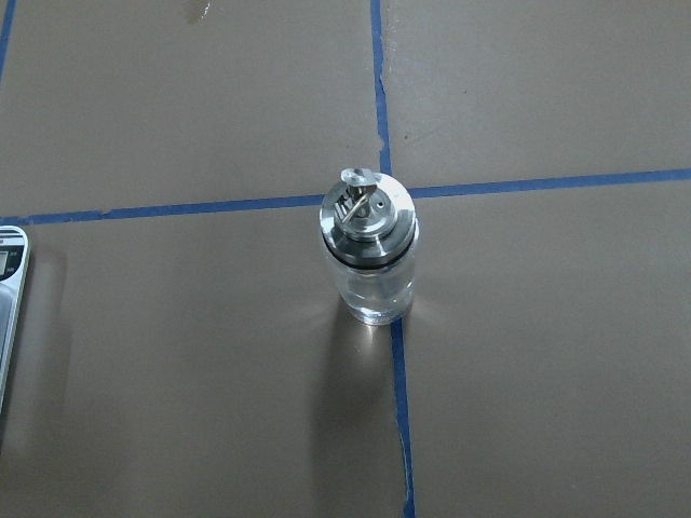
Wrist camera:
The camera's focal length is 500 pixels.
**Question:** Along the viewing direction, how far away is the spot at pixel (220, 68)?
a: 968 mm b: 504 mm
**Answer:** b: 504 mm

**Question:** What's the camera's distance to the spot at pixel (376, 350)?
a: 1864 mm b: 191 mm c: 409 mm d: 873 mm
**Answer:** c: 409 mm

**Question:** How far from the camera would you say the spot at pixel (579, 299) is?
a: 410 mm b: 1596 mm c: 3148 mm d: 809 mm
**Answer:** a: 410 mm

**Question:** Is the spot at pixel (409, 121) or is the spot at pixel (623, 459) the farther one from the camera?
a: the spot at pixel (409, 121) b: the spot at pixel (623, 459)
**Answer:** a: the spot at pixel (409, 121)

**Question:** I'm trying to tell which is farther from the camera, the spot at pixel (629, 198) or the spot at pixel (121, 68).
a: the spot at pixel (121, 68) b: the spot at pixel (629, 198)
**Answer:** a: the spot at pixel (121, 68)

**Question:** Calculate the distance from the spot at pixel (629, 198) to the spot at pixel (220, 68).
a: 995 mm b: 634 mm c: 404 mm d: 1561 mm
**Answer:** c: 404 mm

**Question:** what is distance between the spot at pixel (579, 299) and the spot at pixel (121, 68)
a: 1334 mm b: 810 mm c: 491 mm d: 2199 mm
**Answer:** c: 491 mm

